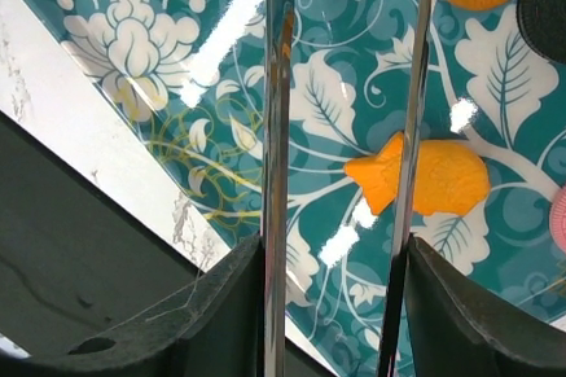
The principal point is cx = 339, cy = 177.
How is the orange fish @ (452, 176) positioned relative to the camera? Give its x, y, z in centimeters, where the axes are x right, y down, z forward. (4.8, 0.0, 21.6)
